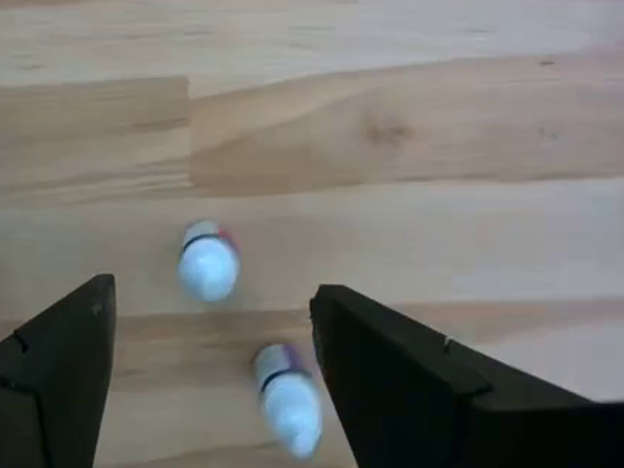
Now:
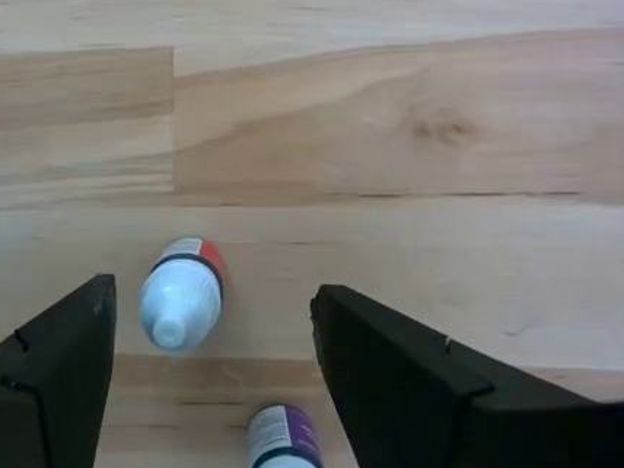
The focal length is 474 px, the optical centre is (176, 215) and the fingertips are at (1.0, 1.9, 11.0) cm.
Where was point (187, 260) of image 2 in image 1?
[211, 239]
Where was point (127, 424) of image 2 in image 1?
[157, 367]
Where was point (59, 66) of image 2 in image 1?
[95, 92]
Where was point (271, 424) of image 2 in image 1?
[272, 358]
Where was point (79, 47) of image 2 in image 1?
[111, 77]
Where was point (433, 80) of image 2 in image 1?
[382, 96]
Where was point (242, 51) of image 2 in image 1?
[240, 78]
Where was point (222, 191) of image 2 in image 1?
[228, 185]
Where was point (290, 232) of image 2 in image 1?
[282, 214]
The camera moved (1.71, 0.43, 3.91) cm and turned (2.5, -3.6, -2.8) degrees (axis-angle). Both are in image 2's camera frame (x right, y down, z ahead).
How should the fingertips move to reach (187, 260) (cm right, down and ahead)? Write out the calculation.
Match in image 1: (211, 239)
Lens distortion: small
Corrected for the turn = (211, 239) rotated by (-2.5, 3.6, 2.8) degrees = (240, 262)
Parallax in x = 240 - 187 = 53 px
Pixels from centre = 240 - 176 = 64 px
Depth = (focal length * move right - pixels from centre * move ahead) / parallax = (474 * 1.71 - 64 * 3.91) / 53 = (810.54 - 250.24) / 53 = 560.3 / 53 = 10.6 cm
Right of the camera = (x - centre x) * depth / focal length = (187 - 176) * 10.6 / 474 = 0.2 cm
Down from the camera = (y - centre y) * depth / focal length = (260 - 215) * 10.6 / 474 = 1.0 cm
Offset = (right, down, depth) - fingertips = (0.2, 1.0, 10.6) - (1.0, 1.9, 11.0) = (-0.8, -0.9, -0.4) cm
If I closed now, would that point be between the fingertips? yes
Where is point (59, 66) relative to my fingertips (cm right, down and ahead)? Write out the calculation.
Match in image 1: (95, 92)
Lens distortion: small
Corrected for the turn = (95, 92) rotated by (-2.5, 3.6, 2.8) degrees = (132, 112)
Parallax in x = 132 - 59 = 73 px
Pixels from centre = 132 - 176 = -44 px
Depth = (focal length * move right - pixels from centre * move ahead) / parallax = (474 * 1.71 - (-44) * 3.91) / 73 = (810.54 - (-172.04)) / 73 = 982.58 / 73 = 13.5 cm
Right of the camera = (x - centre x) * depth / focal length = (59 - 176) * 13.5 / 474 = -3.3 cm
Down from the camera = (y - centre y) * depth / focal length = (66 - 215) * 13.5 / 474 = -4.2 cm
Offset = (right, down, depth) - fingertips = (-3.3, -4.2, 13.5) - (1.0, 1.9, 11.0) = (-4.3, -6.1, 2.5) cm
If I closed now, would that point be between the fingertips? no
